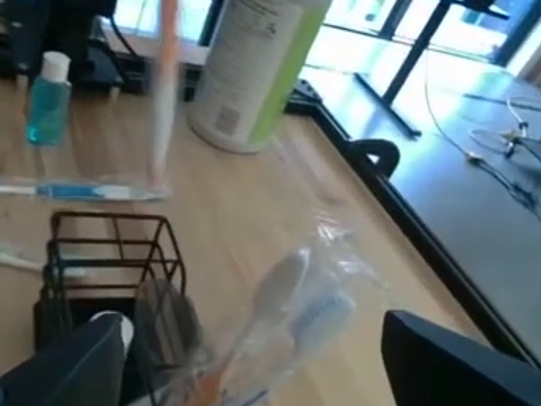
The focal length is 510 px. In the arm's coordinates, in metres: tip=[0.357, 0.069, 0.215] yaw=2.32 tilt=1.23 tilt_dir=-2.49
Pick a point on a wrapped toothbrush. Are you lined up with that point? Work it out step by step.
Wrapped toothbrush: pixel (270, 334)
Where the gripper would land if lowered straight down: below the image
Offset right in the image: about 0.034 m
Offset up in the image: about 0.066 m
Image right, in the arm's axes = (cos(yaw), sin(yaw)) = (cos(2.32), sin(2.32)) = (-0.681, 0.732)
Image up, in the arm's axes = (-sin(yaw), cos(yaw)) = (-0.732, -0.681)
Move = offset right * image right + offset up * image up = 0.034 * (-0.681, 0.732) + 0.066 * (-0.732, -0.681) = (-0.071, -0.020) m
Goal = tip + move = (0.357, 0.069) + (-0.071, -0.020) = (0.286, 0.049) m
Length of the move = sqrt((-0.071)^2 + (-0.020)^2) = 0.074 m
Lined up (within 0.02 m)? 0.074 >= 0.02, so no
